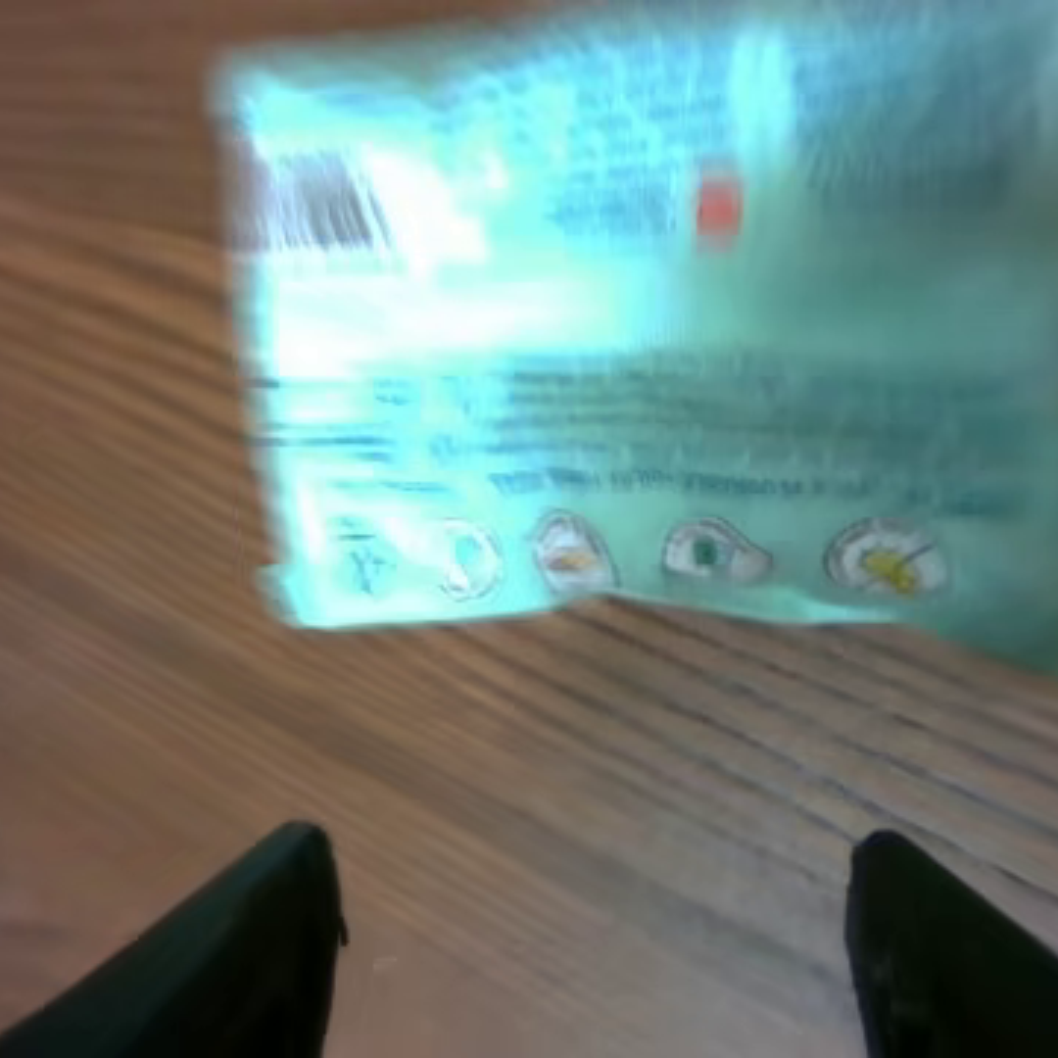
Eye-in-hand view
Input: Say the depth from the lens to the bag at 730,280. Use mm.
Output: Around 106 millimetres
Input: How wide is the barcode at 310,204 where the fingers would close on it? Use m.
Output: Around 0.012 metres
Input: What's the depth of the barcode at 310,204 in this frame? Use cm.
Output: Around 12.2 centimetres
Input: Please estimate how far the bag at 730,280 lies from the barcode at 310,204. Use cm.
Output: Around 5.6 centimetres
